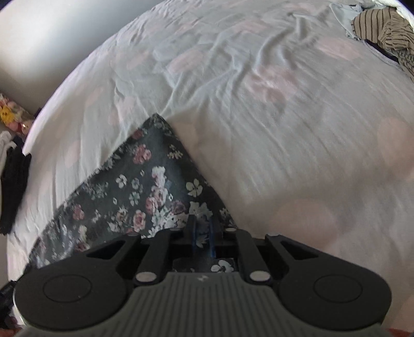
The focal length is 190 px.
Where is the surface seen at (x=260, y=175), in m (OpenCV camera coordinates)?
(0.053, 0.001, 0.181)

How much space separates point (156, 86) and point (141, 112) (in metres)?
0.06

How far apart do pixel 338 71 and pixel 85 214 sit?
405 millimetres

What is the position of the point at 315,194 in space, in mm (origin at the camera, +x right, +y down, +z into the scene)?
(99, 18, 153)

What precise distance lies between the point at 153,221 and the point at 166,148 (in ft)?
0.26

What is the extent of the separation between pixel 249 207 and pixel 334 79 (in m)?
0.20

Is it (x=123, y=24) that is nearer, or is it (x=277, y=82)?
(x=277, y=82)

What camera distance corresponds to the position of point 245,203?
6.93 inches

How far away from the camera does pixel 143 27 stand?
1.869 feet

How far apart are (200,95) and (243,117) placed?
8.2 cm

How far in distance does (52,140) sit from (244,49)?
59.0 cm

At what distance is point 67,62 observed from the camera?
1270mm

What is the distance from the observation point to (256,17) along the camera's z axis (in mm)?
300

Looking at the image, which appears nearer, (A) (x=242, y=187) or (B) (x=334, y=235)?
(B) (x=334, y=235)

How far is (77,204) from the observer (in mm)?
253

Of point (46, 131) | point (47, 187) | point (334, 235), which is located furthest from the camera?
point (46, 131)

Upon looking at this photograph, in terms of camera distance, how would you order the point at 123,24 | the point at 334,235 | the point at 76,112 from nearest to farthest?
the point at 334,235
the point at 76,112
the point at 123,24

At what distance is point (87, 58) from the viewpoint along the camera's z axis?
78.6 cm

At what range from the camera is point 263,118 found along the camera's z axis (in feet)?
0.67

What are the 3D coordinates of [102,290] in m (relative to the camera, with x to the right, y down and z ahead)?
(-0.031, 0.035, 0.045)

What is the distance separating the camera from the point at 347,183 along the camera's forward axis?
0.14 meters

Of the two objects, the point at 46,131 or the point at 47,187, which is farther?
the point at 46,131

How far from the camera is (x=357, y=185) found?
0.14 m
